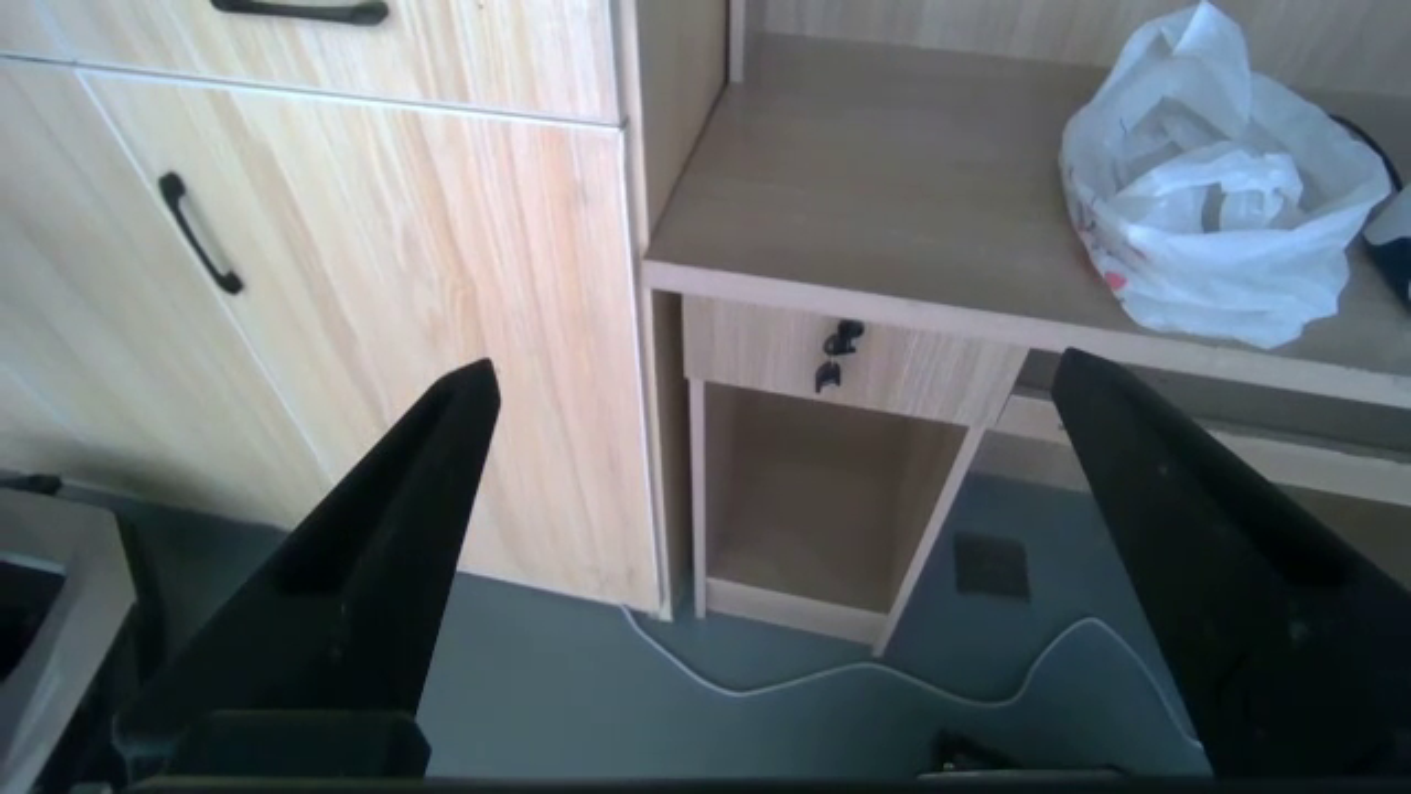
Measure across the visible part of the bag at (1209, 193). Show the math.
Actual size ≈ 27.4 cm
Opposite edges: (1099, 90), (1334, 310)
Size in the image = √((1334 - 1099)² + (310 - 90)²) = 322 px
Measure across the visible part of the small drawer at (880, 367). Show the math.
Actual size ≈ 28.6 cm
Opposite edges: (687, 336), (1009, 388)
Size in the image = √((1009 - 687)² + (388 - 336)²) = 326 px
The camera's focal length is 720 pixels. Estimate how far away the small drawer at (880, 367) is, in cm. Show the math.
Depth = focal length × actual size / size in the image = 720 × 28.6 / 326 = 63.2 cm
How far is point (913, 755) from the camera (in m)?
0.99
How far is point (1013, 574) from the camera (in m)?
1.15
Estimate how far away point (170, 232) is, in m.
0.67
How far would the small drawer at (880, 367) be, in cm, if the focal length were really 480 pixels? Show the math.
Depth = focal length × actual size / size in the image = 480 × 28.6 / 326 = 42.1 cm
